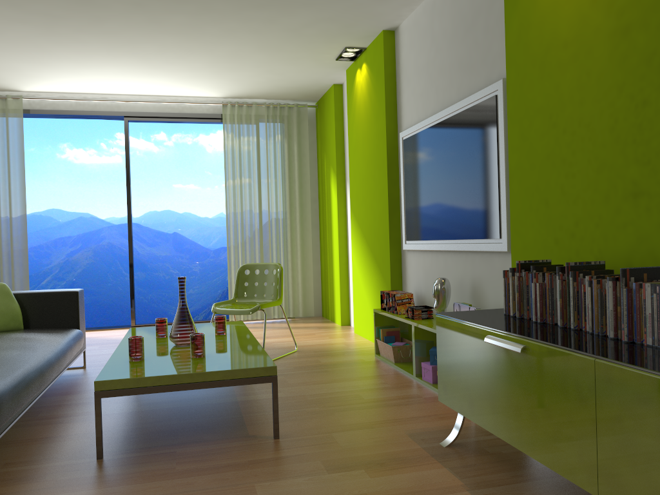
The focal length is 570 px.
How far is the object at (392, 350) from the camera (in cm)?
435.9
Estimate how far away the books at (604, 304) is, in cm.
201.7
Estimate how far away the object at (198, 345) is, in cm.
298.4
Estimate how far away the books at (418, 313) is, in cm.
394.1
